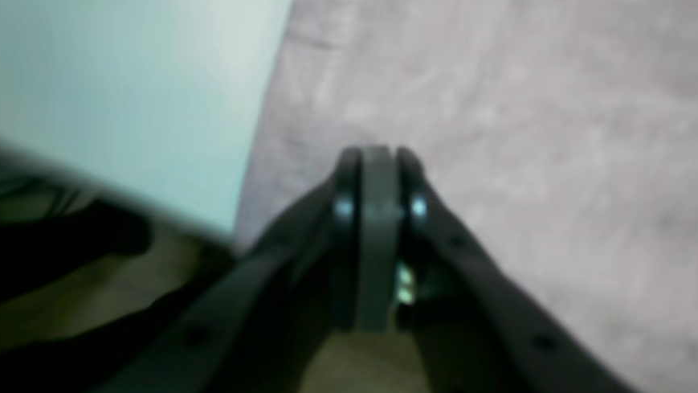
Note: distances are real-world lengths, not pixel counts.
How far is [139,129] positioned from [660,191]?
0.501 ft

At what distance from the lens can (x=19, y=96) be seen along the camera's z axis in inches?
6.11

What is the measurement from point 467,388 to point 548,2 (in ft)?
0.308

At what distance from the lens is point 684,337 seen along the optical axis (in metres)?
0.108

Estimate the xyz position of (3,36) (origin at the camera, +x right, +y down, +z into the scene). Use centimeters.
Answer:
(-11.7, -5.4, 15.3)

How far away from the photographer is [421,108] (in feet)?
0.394

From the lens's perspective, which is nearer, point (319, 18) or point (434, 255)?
point (434, 255)

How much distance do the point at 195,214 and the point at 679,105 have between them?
14.0 centimetres

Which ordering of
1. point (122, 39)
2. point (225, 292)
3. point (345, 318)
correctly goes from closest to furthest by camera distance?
point (225, 292) → point (345, 318) → point (122, 39)

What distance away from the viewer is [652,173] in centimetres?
10.6

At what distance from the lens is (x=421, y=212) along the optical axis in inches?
3.61

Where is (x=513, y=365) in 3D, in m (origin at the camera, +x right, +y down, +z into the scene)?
(0.022, 0.023, 0.058)

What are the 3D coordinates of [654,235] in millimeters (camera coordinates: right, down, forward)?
(78, 10, 108)

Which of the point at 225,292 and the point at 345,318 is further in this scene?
the point at 345,318

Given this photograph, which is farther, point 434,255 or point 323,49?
point 323,49

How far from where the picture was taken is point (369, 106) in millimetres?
124

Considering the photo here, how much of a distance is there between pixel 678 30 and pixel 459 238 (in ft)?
0.250

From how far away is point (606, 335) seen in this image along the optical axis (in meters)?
0.114

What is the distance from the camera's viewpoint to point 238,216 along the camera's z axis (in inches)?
5.52

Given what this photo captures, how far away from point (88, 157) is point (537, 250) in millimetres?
146

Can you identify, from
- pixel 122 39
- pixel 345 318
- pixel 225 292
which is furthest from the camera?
pixel 122 39

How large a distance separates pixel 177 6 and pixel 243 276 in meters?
0.098

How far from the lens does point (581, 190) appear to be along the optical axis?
111 mm
